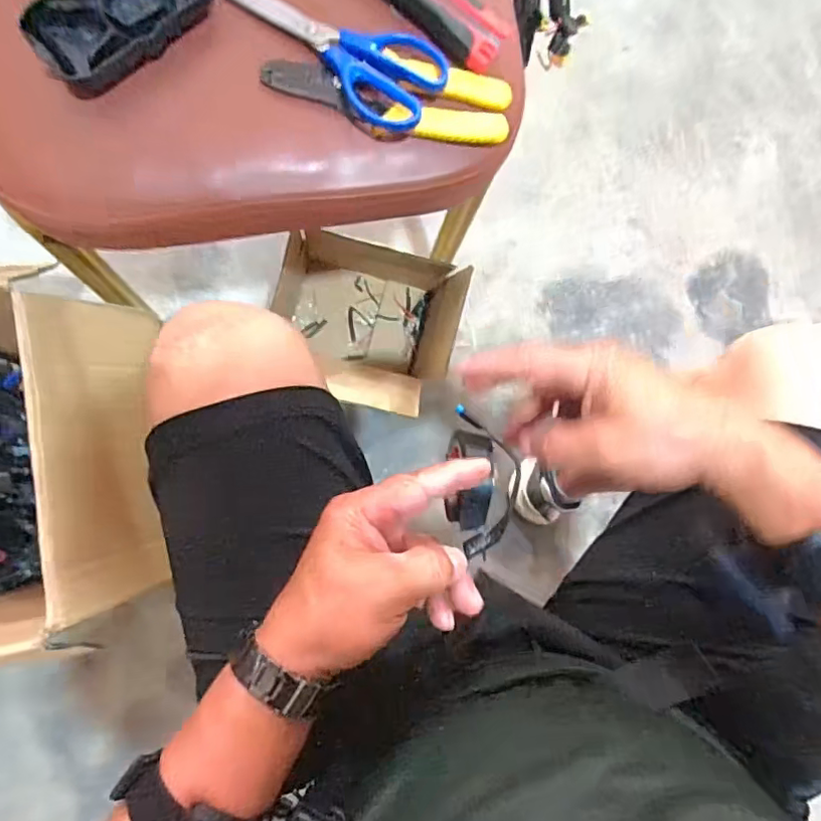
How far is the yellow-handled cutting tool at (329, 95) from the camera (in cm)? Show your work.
Edge pixels: (260, 73), (512, 92)
Actual span across the line of sight ≈ 16.7 cm
Span in the image = √((512 − 260)² + (92 − 73)²) = 253 px
Focal length ≈ 560 px
Distance = focal length × actual span ÷ span in the image = 560 × 16.7 ÷ 253 = 37.0 cm
